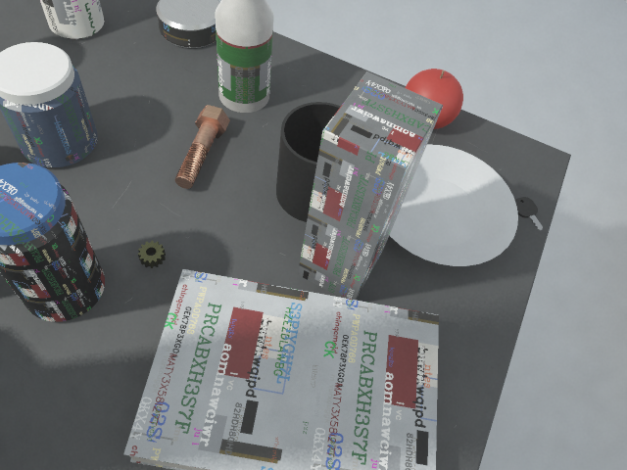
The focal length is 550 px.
So how far is the key at pixel (528, 211) from the bolt at pixel (201, 147) in mm?
373

Give me the range from the camera to the jar at pixel (45, 105). (Unit: mm)
516

which is nearer, the surface at (28, 300) or the key at pixel (528, 211)
surface at (28, 300)

From where this photo was taken, how far away is the bolt at pixel (201, 147) in mm?
595

